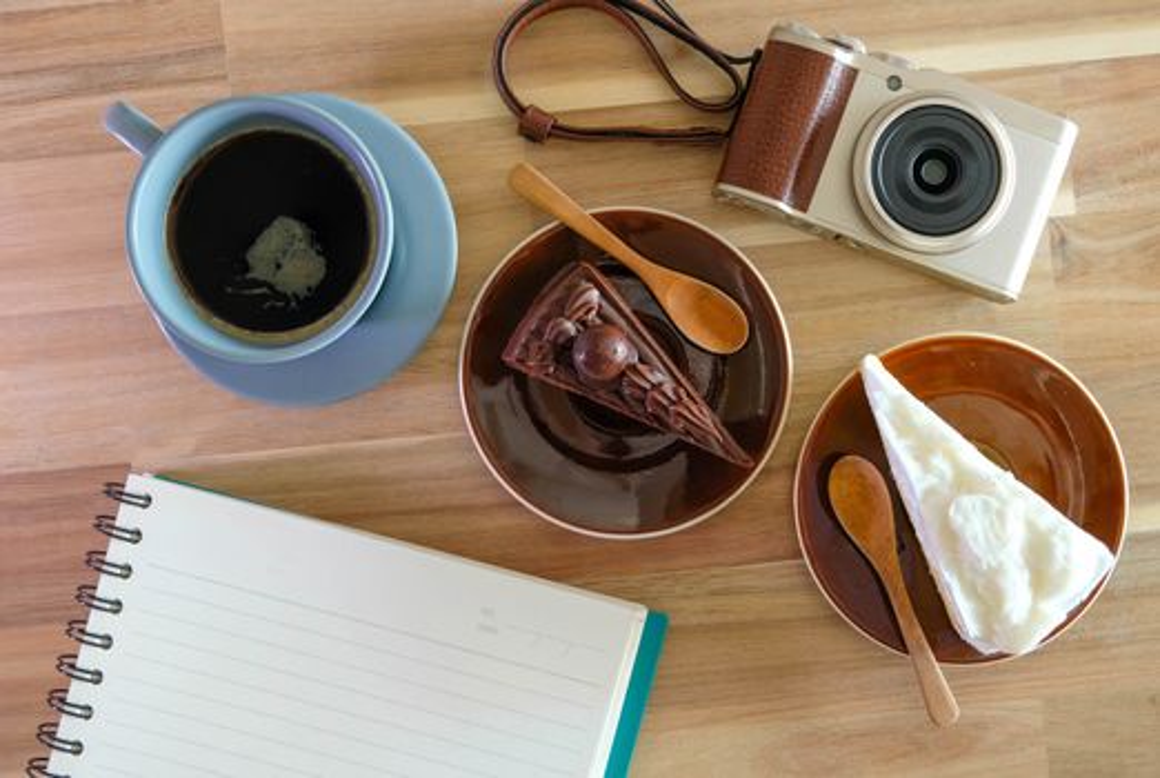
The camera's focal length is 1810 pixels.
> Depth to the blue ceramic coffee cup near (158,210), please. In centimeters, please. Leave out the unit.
62.9
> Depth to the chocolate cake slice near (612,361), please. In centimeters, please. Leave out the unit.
63.5
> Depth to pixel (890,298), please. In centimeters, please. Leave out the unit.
68.3
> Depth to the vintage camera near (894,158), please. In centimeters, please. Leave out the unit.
65.5
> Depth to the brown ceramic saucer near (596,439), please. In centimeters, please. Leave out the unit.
67.5
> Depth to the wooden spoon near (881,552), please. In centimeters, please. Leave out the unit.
66.6
